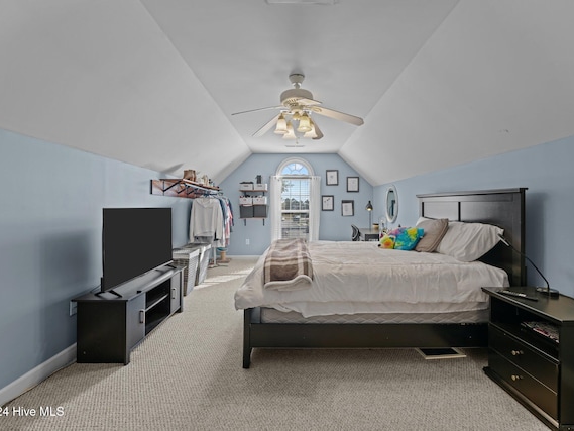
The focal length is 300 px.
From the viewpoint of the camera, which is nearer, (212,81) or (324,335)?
(324,335)

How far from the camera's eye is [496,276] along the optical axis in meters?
2.38

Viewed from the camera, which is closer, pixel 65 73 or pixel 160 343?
pixel 65 73

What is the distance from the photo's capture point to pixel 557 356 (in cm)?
165

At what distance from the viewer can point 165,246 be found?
11.5 ft

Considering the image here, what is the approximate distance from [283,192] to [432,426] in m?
5.62

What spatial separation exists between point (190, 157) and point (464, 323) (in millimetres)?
4020

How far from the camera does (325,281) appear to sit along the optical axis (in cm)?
232

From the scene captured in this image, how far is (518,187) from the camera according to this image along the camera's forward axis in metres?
2.54

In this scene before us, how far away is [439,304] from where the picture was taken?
233 centimetres

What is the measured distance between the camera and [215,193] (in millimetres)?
6137

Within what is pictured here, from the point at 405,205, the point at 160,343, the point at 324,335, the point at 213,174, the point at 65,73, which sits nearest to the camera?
the point at 65,73

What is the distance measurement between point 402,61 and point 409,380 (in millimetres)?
2503

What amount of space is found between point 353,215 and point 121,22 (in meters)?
5.80

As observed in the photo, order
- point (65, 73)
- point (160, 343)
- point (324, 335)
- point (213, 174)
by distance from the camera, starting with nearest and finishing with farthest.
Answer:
point (65, 73)
point (324, 335)
point (160, 343)
point (213, 174)

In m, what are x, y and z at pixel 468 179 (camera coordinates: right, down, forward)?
(2.02, -0.40, 3.32)

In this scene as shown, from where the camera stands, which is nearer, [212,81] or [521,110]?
[521,110]

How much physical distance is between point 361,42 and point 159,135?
2283 millimetres

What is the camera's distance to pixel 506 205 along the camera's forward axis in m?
2.52

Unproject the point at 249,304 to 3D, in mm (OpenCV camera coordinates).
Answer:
(-277, 666, 2291)

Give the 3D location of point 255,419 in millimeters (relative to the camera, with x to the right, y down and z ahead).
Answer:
(-180, 1188, 1778)

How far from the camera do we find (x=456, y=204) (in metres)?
3.38

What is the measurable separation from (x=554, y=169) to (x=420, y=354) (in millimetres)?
1763
